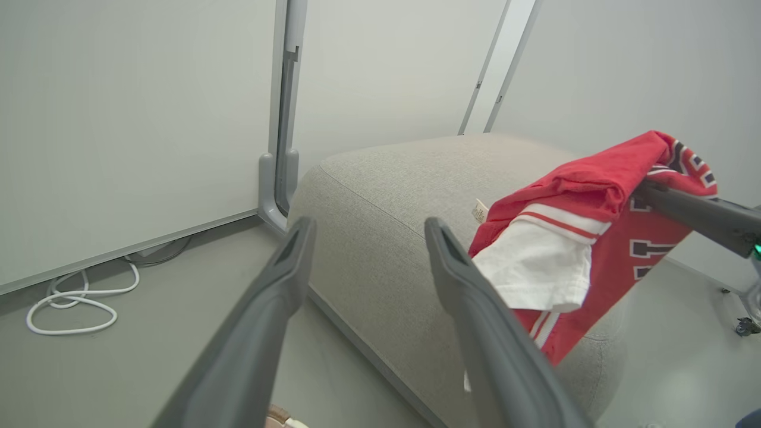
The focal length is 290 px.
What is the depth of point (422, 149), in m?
0.65
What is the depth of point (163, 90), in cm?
50.8
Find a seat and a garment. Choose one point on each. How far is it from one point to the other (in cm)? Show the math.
Seat: pixel (403, 191), depth ≈ 45.7 cm
Garment: pixel (594, 184), depth ≈ 17.4 cm
Offset across the image ≈ 9.4 cm
Depth offset = 45.7 − 17.4 = 28.3 cm
Total distance = √(offset across the image² + depth offset²) = √(9.4² + 28.3²) = 29.8 cm
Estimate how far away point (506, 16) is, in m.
1.21
